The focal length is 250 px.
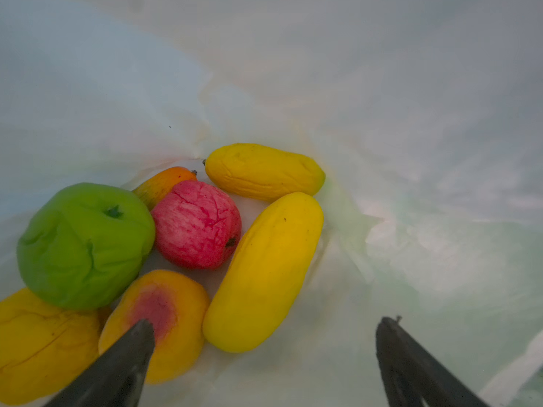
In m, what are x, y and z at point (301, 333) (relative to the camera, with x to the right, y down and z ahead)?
(0.023, 0.092, 0.191)

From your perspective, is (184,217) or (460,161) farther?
(460,161)

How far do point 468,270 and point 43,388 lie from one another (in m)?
0.293

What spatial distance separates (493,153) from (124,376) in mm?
325

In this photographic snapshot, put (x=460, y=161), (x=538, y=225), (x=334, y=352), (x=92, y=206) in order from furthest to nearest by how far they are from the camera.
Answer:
(x=460, y=161)
(x=538, y=225)
(x=334, y=352)
(x=92, y=206)

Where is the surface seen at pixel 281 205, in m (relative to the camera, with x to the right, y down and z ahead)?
(0.008, 0.001, 0.182)

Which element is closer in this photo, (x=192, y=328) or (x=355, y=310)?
(x=192, y=328)

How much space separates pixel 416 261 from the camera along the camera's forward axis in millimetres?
206

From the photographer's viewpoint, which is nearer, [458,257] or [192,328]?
[192,328]

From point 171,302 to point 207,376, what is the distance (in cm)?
7.1

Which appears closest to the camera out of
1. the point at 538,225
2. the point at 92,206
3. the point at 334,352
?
the point at 92,206

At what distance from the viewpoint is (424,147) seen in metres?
0.259

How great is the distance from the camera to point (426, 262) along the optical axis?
0.672 ft

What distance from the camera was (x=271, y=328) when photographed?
0.544 ft

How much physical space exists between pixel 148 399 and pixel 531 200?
0.343 meters

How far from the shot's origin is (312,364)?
0.181 m

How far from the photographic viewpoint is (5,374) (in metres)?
0.135

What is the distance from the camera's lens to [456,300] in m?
0.189

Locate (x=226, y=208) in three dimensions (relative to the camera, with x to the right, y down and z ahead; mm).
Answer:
(-33, 3, 185)

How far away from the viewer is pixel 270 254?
0.537ft

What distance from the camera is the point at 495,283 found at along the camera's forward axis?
19.1 centimetres

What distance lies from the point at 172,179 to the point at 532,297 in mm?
283
